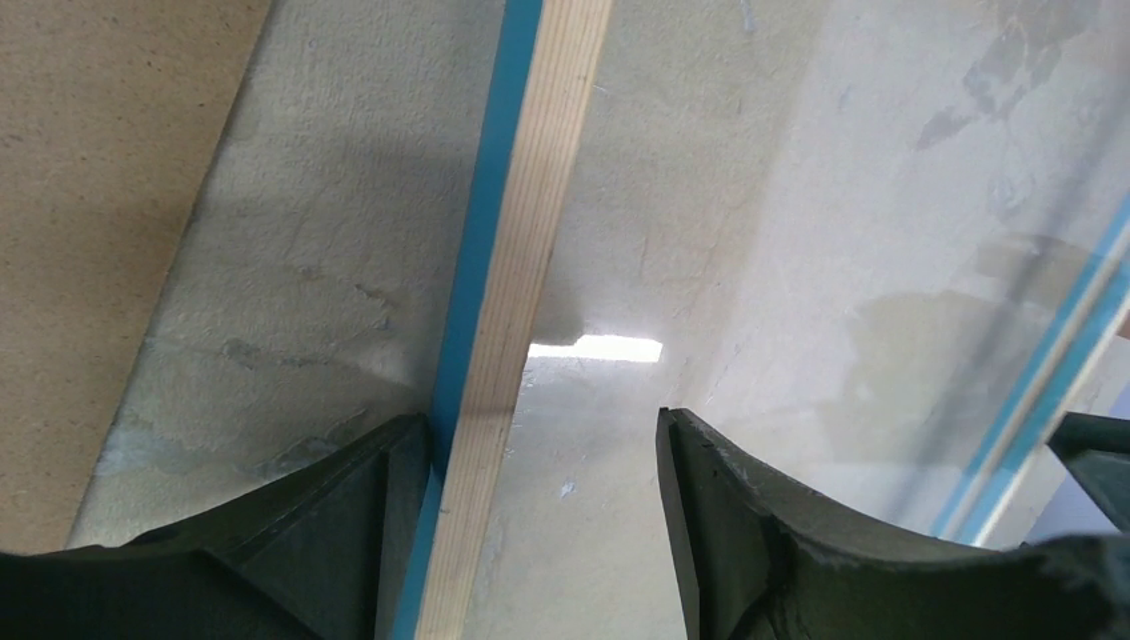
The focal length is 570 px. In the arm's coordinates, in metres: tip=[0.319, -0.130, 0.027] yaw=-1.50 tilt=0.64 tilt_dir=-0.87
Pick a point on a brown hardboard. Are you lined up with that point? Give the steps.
Brown hardboard: at (119, 67)
Spot straight below the gripper: (529, 406)
Error right in the picture ≈ -0.067 m
Error up in the picture ≈ 0.085 m
Picture right, in the arm's axes = (cos(yaw), sin(yaw)) = (cos(-1.50), sin(-1.50)) = (0.071, -0.997)
Picture up, in the arm's axes = (-sin(yaw), cos(yaw)) = (0.997, 0.071)
Move = error right × picture right + error up × picture up = -0.067 × (0.071, -0.997) + 0.085 × (0.997, 0.071) = (0.080, 0.073) m
Goal = tip + move = (0.319, -0.130) + (0.080, 0.073) = (0.399, -0.057) m
Distance to move = √(0.080² + 0.073²) = 0.108 m
Lined up (within 0.02 m)? 0.108 ≥ 0.02, so no
